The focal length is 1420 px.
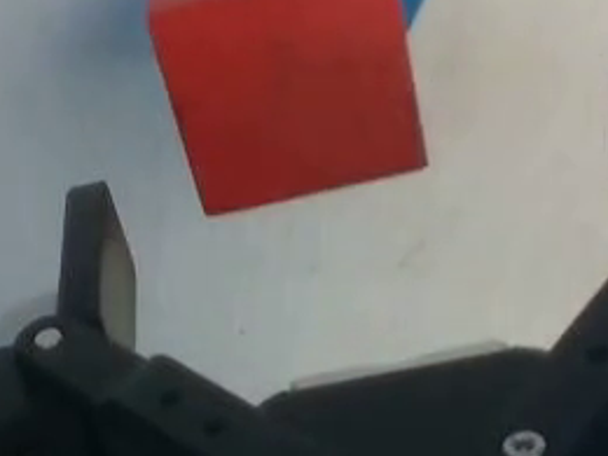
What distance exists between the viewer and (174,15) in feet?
0.93

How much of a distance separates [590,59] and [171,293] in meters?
0.14

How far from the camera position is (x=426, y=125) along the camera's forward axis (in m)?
0.41

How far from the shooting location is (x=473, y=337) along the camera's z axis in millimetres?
443

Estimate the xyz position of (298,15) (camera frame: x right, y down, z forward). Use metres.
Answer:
(-0.001, -0.042, 0.285)

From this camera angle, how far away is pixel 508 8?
39.4 cm

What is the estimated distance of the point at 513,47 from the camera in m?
0.40

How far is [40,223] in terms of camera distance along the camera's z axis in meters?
0.42

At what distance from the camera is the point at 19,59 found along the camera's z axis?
39.4cm

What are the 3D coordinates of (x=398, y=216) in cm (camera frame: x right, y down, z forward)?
(2.8, -0.3, 42.3)

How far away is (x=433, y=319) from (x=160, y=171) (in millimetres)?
97

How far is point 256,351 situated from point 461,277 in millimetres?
67

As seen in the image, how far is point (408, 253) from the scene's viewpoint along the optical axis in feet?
1.41

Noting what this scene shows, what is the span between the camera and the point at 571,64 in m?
0.40

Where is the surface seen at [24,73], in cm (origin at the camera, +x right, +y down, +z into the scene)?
(-7.8, -4.3, 39.6)
